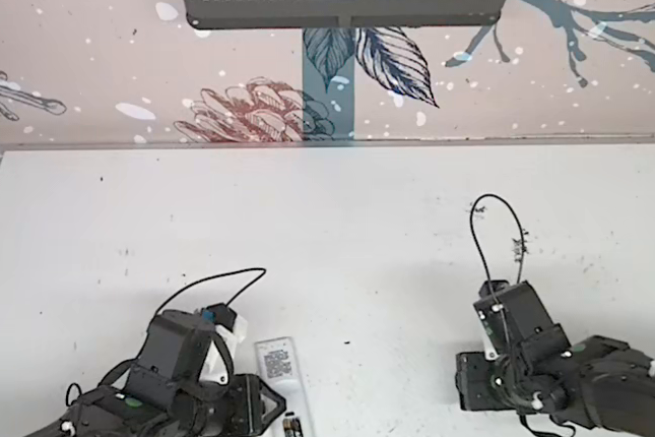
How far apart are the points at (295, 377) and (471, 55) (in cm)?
58.0
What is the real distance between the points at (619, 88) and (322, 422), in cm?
73.5
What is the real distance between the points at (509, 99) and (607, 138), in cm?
20.1
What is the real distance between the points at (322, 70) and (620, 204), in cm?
51.9
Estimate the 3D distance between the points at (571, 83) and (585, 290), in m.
0.355
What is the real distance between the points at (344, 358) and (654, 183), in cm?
61.0
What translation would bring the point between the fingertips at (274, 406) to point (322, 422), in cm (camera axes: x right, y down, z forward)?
5.9, 3.2, 4.3
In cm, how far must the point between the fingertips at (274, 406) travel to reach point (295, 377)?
8.0
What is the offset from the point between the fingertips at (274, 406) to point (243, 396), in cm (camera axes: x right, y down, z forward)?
-3.1, -3.6, -9.8
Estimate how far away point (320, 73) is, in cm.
120.5
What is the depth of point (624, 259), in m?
1.091
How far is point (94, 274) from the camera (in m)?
1.087
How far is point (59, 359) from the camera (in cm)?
101.7
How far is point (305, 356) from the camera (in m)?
0.989
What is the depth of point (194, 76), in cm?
120.8
